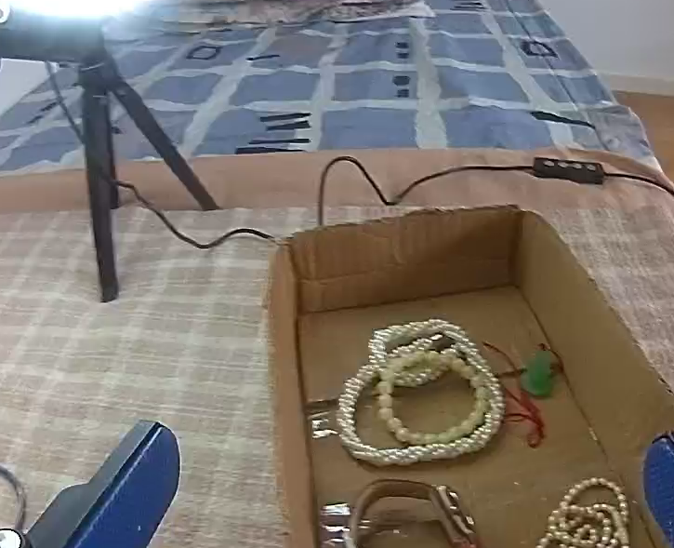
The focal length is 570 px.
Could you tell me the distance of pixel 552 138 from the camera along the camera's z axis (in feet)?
1.97

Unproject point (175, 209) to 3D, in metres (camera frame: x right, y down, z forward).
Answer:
(-0.148, -0.057, 0.506)

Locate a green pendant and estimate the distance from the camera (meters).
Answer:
(537, 372), 0.314 meters

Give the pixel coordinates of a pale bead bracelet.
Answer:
(421,405)

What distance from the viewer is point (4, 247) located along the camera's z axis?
0.48 meters

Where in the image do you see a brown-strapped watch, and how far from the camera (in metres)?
[412,544], 0.247 metres

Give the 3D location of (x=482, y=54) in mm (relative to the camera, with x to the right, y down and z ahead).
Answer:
(232, -359, 865)

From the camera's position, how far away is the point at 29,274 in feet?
1.47

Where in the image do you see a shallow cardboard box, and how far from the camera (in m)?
(403, 256), 0.368 m

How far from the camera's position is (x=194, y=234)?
0.47 meters

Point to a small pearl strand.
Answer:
(588, 526)

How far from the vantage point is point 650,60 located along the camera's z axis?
4.712 feet

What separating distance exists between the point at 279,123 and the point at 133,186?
8.26 inches

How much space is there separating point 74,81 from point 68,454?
84.5 centimetres

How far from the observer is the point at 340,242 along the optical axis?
0.36 metres

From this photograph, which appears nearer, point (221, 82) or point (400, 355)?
point (400, 355)

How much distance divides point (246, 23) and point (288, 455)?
1.02 meters

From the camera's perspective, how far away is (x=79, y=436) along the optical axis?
12.45 inches

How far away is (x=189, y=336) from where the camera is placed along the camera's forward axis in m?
0.38

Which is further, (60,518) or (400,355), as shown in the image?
(400,355)

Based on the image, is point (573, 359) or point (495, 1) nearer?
point (573, 359)

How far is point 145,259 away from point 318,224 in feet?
0.48
